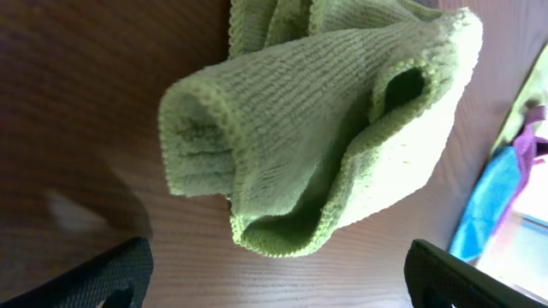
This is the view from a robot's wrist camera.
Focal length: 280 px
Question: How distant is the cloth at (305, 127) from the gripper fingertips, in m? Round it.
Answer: 0.05

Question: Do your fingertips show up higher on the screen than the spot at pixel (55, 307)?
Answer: yes

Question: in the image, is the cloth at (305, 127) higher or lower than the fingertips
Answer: higher

